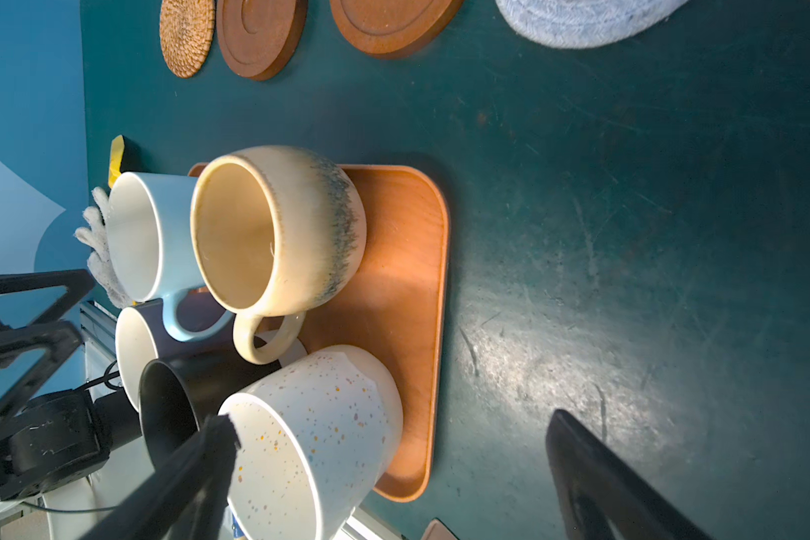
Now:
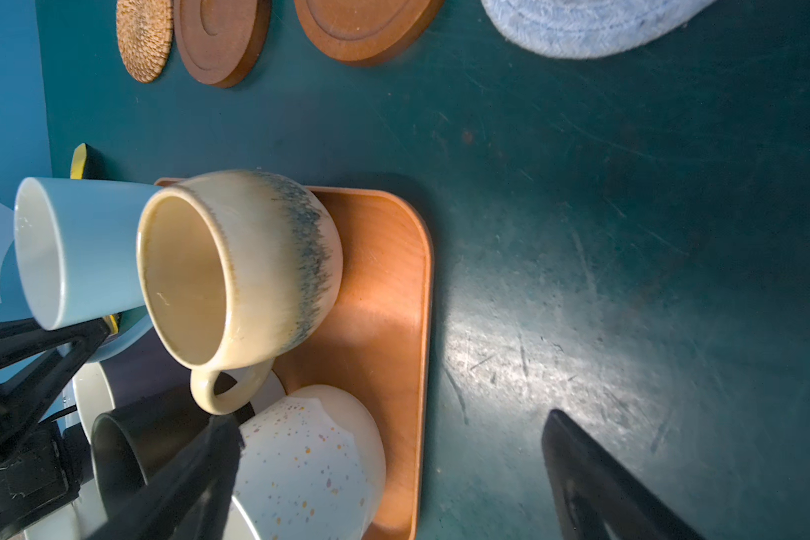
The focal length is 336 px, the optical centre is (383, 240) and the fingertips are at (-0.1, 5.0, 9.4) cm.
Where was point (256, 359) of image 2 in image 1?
[294, 306]
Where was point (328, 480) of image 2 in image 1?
[355, 415]
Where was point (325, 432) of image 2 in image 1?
[351, 377]
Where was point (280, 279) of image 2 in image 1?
[317, 233]
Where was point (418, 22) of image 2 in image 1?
[440, 19]
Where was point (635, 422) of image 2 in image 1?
[626, 362]
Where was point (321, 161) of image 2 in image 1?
[349, 144]
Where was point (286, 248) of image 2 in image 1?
[323, 207]
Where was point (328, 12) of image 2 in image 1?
[360, 11]
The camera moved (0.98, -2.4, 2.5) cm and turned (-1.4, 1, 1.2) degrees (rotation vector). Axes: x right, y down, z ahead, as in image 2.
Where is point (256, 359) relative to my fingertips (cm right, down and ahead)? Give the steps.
In image 1: (294, 306)
Lens distortion: small
With the camera's turn undone = (294, 306) rotated by (1.4, -1, -1.2) degrees = (289, 300)
Disparity in y = 300 - 359 = -59 px
Pixels from centre = 300 - 240 = 60 px
Depth = (focal length * move down - pixels from centre * move ahead) / disparity = (336 * (-2.4) - 60 * 2.5) / (-59) = (-806.4 - 150) / (-59) = -956.4 / (-59) = 16.2 cm
Right of the camera ≈ -6.1 cm
Down from the camera ≈ 5.4 cm
From the fingertips = (right, down, depth) - fingertips = (-6.1, 5.4, 16.2) - (-0.1, 5.0, 9.4) = (-6.0, 0.4, 6.8) cm
If I closed now, would that point be between the fingertips? no
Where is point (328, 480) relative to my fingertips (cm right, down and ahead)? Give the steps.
In image 1: (355, 415)
Lens distortion: small
With the camera's turn undone = (355, 415) rotated by (1.4, -1, -1.2) degrees = (353, 406)
Disparity in y = 406 - 480 = -74 px
Pixels from centre = 406 - 240 = 166 px
Depth = (focal length * move down - pixels from centre * move ahead) / disparity = (336 * (-2.4) - 166 * 2.5) / (-74) = (-806.4 - 415) / (-74) = -1221.4 / (-74) = 16.5 cm
Right of the camera ≈ -2.7 cm
Down from the camera ≈ 11.1 cm
From the fingertips = (right, down, depth) - fingertips = (-2.7, 11.1, 16.5) - (-0.1, 5.0, 9.4) = (-2.6, 6.1, 7.1) cm
If I closed now, would that point be between the fingertips? no
